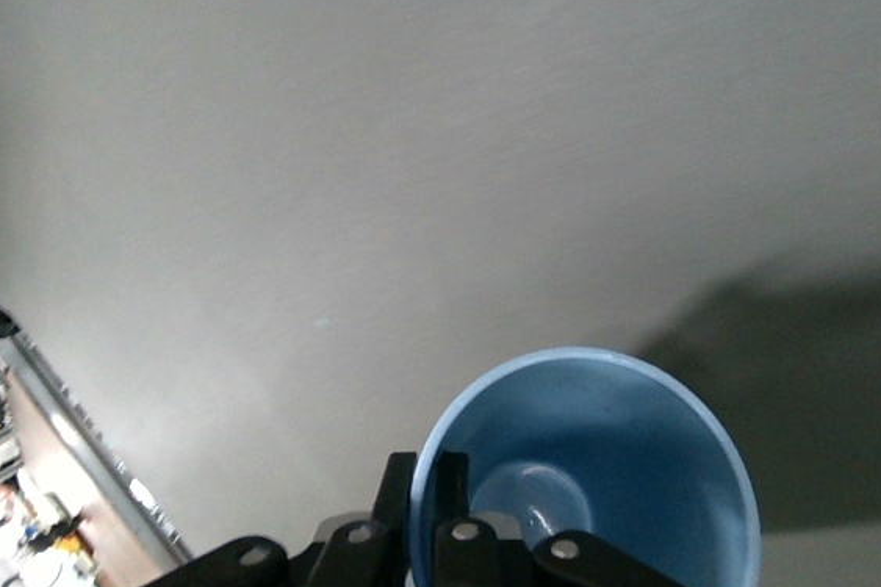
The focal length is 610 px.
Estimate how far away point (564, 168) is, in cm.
19.1
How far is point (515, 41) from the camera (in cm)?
18.0
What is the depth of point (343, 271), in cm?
30.0
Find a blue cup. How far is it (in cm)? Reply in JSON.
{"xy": [579, 439], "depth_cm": 19.2}
